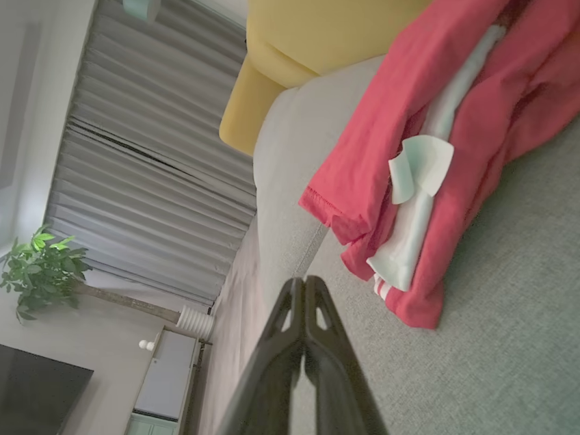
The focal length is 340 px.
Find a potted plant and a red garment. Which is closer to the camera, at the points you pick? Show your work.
Potted plant: at (40, 269), depth: about 290.9 cm
Red garment: at (479, 104), depth: about 15.4 cm
Depths: 15.4 < 290.9
Answer: red garment
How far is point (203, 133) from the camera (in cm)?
348.4
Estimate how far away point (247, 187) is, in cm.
375.4
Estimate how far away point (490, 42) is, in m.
0.153
